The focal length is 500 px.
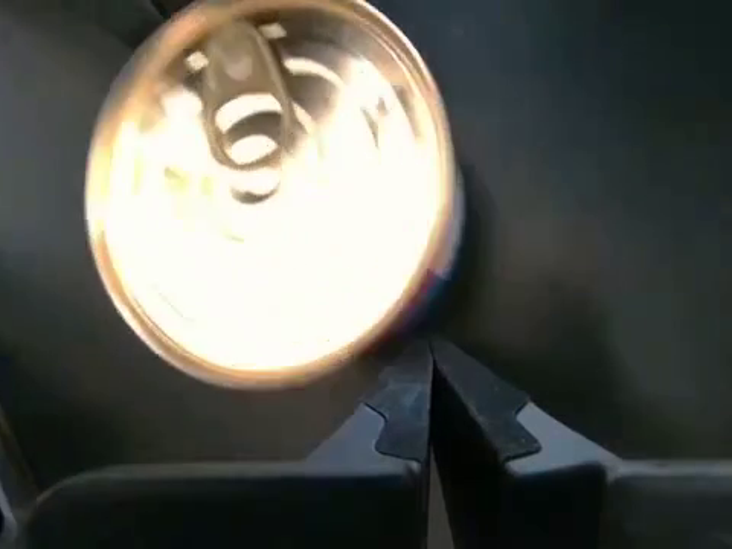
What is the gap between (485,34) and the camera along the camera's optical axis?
13.9cm

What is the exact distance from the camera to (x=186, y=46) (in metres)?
0.115

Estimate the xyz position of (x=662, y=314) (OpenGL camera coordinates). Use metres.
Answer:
(0.074, -0.010, -0.119)

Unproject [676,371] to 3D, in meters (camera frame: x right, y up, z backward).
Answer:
(0.076, -0.024, -0.117)

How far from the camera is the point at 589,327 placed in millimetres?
125

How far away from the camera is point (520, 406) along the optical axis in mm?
72

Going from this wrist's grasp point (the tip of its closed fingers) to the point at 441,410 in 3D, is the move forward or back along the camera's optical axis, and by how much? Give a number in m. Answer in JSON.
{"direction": "back", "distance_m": 0.023}

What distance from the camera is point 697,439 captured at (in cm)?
11.5

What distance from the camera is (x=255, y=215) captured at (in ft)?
0.374

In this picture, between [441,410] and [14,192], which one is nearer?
[441,410]

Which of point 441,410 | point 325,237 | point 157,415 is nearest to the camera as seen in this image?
point 441,410

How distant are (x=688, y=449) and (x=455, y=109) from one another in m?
0.107

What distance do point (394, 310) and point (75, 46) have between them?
0.175m

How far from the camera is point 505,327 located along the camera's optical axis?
0.431ft

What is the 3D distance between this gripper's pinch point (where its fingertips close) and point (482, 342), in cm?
2.9

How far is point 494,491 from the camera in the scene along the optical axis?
6.1 centimetres

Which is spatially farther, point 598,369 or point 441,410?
point 598,369

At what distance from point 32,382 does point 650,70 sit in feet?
0.741

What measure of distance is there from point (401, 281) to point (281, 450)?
7.9cm

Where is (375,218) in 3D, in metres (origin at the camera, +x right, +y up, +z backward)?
(0.002, 0.012, -0.103)

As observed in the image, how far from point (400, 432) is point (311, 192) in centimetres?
6.1

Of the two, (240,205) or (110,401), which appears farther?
(110,401)

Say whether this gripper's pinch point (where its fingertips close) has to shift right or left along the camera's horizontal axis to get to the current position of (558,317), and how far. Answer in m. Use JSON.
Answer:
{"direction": "right", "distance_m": 0.036}

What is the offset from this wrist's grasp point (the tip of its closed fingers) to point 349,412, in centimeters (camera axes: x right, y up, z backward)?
(-1.9, -2.1, -3.4)

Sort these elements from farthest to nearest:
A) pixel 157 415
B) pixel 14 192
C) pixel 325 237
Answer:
pixel 14 192
pixel 157 415
pixel 325 237

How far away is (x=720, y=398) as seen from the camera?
11.4 cm
